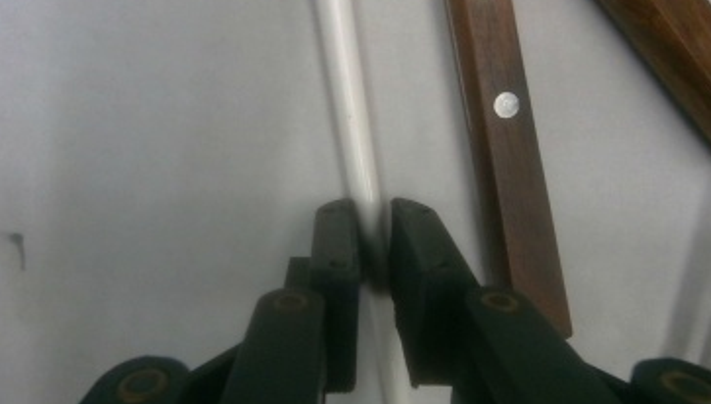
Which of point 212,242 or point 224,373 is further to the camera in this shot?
point 212,242

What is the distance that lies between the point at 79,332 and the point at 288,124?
0.248ft

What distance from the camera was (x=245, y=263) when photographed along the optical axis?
107 mm

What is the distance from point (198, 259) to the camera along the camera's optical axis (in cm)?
10.6

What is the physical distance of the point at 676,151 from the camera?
116 mm

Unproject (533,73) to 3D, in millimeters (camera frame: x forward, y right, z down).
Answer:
(108, 44, -32)

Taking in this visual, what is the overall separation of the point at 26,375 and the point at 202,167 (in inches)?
2.82

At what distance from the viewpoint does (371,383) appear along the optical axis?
0.334 feet

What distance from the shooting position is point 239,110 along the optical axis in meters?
0.102

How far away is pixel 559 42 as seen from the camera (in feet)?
0.355

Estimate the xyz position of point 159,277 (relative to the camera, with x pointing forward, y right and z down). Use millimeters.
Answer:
(105, -50, 19)

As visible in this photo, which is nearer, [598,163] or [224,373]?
[224,373]

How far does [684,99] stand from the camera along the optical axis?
0.109 metres

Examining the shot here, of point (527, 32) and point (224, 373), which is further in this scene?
point (527, 32)

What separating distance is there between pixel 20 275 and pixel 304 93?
3.31 inches

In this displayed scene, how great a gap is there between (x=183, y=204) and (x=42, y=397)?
0.210ft

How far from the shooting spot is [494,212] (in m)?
0.104

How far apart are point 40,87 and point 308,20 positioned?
0.065 metres

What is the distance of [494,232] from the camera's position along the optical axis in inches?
4.18

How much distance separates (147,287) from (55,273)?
23mm

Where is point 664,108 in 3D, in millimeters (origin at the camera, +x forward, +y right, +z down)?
(114, 80, -24)
